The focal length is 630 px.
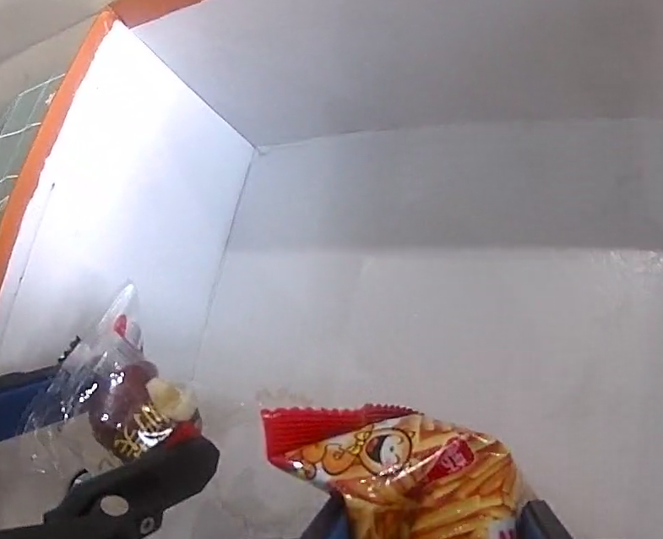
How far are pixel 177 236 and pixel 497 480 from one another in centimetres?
18.4

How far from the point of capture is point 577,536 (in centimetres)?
17.2

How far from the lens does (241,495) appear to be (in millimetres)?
236

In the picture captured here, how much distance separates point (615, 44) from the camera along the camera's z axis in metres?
0.18

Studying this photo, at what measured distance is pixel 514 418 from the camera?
0.20 m

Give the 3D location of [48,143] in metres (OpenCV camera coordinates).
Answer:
(-0.102, -0.047, 0.208)

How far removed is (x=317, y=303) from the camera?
254mm

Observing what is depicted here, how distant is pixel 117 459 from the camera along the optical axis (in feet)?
0.55

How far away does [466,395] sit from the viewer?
0.21 metres

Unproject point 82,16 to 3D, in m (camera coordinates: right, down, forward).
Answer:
(-0.253, -0.256, 0.563)

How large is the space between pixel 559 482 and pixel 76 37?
1.898 feet

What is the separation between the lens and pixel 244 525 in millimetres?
230

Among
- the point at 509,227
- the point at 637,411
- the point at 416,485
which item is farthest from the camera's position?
the point at 509,227

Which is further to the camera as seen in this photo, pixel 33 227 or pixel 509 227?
pixel 509 227

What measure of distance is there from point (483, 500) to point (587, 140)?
15.5cm

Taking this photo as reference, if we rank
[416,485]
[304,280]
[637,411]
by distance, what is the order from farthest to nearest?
1. [304,280]
2. [637,411]
3. [416,485]

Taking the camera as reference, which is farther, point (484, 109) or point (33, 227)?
point (484, 109)

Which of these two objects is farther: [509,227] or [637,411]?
[509,227]

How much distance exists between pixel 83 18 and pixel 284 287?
45.9cm

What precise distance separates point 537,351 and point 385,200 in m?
0.09

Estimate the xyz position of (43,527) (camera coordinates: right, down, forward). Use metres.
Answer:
(-0.065, 0.053, 0.120)

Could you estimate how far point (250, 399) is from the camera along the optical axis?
254 millimetres

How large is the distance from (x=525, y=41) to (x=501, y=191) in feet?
0.20
